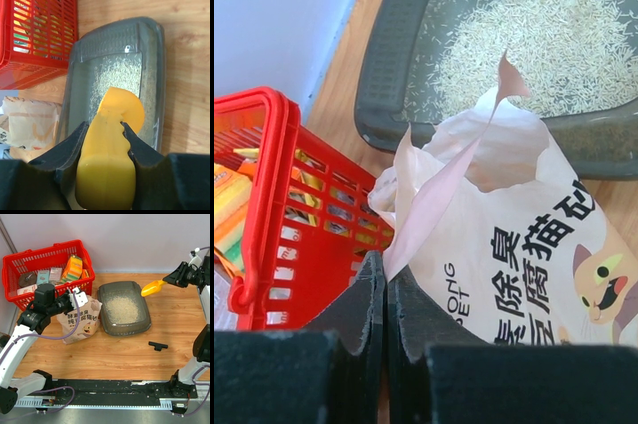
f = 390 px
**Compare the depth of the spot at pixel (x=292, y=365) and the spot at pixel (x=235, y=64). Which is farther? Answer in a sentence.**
Depth comparison of the spot at pixel (x=292, y=365) and the spot at pixel (x=235, y=64): the farther is the spot at pixel (x=235, y=64).

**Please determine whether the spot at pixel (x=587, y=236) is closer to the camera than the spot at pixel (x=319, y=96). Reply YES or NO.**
YES

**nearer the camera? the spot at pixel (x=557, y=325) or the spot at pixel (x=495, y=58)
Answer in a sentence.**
From the camera's viewpoint, the closer of the spot at pixel (x=557, y=325) and the spot at pixel (x=495, y=58) is the spot at pixel (x=557, y=325).

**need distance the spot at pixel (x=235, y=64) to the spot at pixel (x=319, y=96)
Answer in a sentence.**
From the spot at pixel (x=235, y=64) to the spot at pixel (x=319, y=96) it is 5.1 inches.

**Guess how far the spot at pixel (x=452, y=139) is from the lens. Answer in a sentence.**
The camera is separated from the spot at pixel (x=452, y=139) by 7.6 inches.

